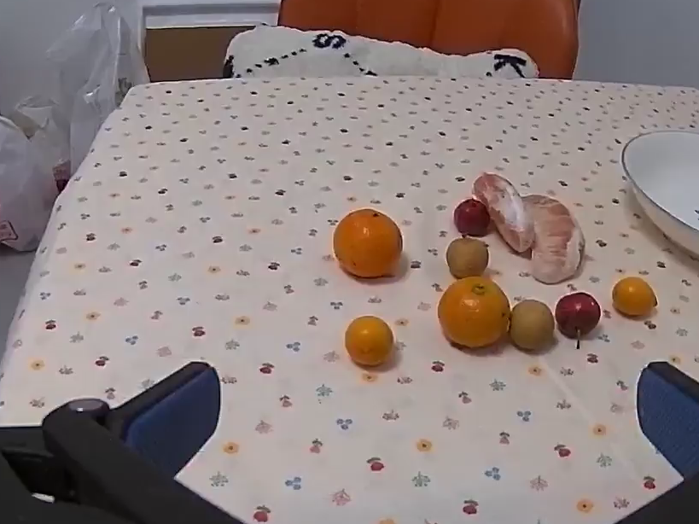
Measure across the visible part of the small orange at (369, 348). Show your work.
Physical span ≈ 2.7 cm
Endpoints: (369, 316), (369, 369)
Span in the image = 369 − 316 = 53 px
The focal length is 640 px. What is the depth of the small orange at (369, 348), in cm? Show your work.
Distance = focal length × physical span / span in the image = 640 × 2.7 / 53 = 32.6 cm
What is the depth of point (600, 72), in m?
1.91
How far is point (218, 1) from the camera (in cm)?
171.1
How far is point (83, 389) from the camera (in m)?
0.28
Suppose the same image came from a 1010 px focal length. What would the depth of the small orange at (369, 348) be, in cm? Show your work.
Distance = focal length × physical span / span in the image = 1010 × 2.7 / 53 = 51.5 cm
